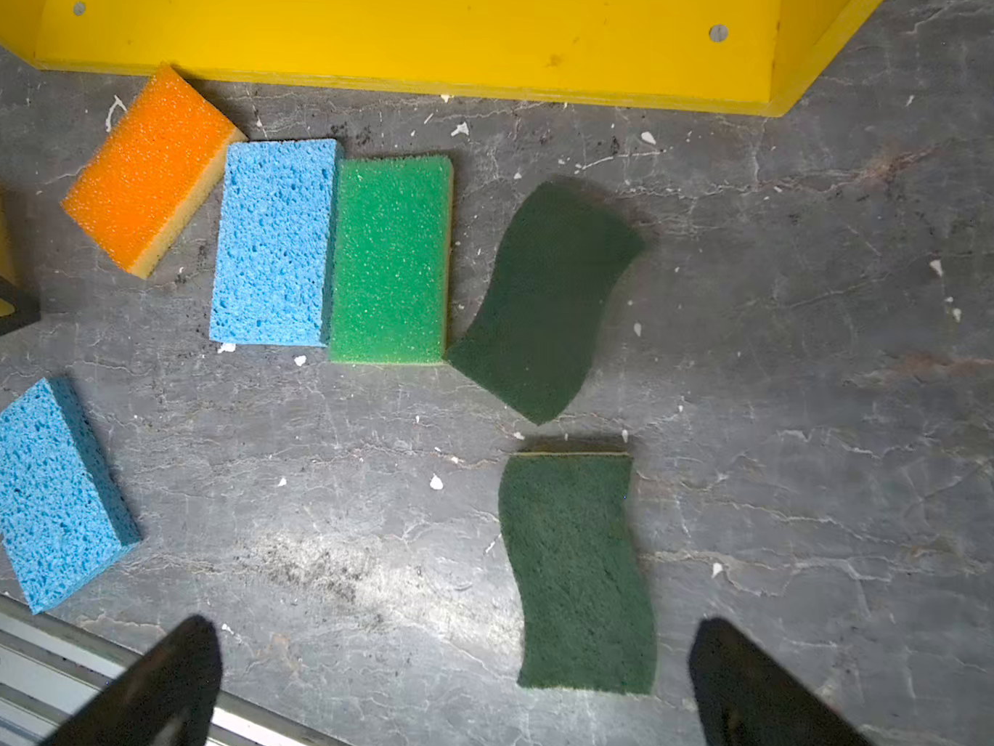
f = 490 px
[request] With respect to the gripper's fingertips, which is closer: the bright green sponge near 388,321 or the orange sponge near 136,194? Answer in JSON.
[reply] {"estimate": "bright green sponge"}
[request] To the gripper's fingertips, which is closer: the wavy dark green sponge near 568,248 or the light blue sponge near 64,521? Answer in JSON.
[reply] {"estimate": "wavy dark green sponge"}
